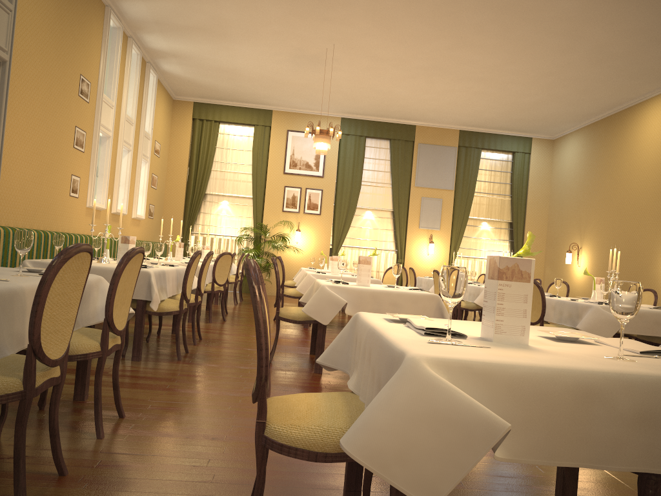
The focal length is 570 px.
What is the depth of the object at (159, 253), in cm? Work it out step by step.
Endpoints: (158, 242), (158, 266)
Physical size: about 24.4 cm
Apparent size = 266 - 242 = 24 px
Distance from the camera = focal length * physical size / apparent size = 570 * 24.4 / 24 = 579.5 cm
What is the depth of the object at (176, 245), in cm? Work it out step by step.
Endpoints: (177, 235), (175, 260)
Physical size: about 36.1 cm
Apparent size = sqrt((177 - 175)^2 + (260 - 235)^2) = 25 px
Distance from the camera = focal length * physical size / apparent size = 570 * 36.1 / 25 = 823.1 cm
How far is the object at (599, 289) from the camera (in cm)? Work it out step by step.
Endpoints: (599, 277), (598, 301)
Physical size: about 26.9 cm
Apparent size = sqrt((599 - 598)^2 + (301 - 277)^2) = 24 px
Distance from the camera = focal length * physical size / apparent size = 570 * 26.9 / 24 = 638.9 cm
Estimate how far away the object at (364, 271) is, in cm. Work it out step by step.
Endpoints: (365, 256), (363, 286)
Physical size: about 27.7 cm
Apparent size = sqrt((365 - 363)^2 + (286 - 256)^2) = 30 px
Distance from the camera = focal length * physical size / apparent size = 570 * 27.7 / 30 = 526.3 cm
